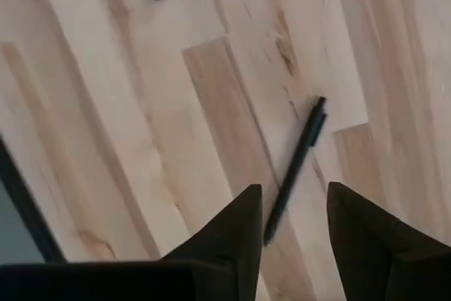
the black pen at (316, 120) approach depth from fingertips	15 centimetres.
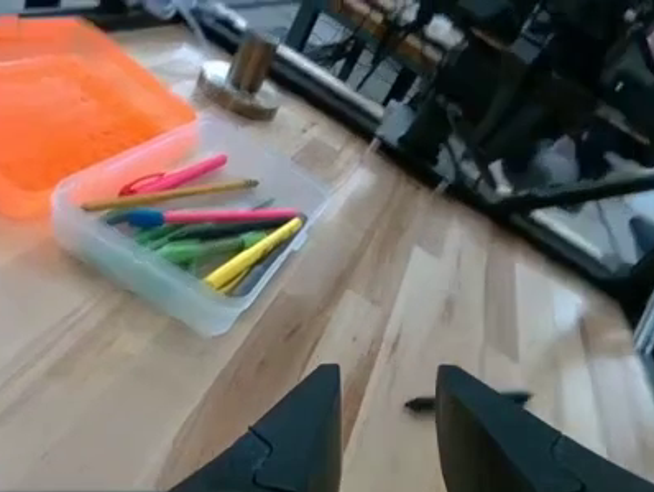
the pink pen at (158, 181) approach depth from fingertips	31 centimetres.
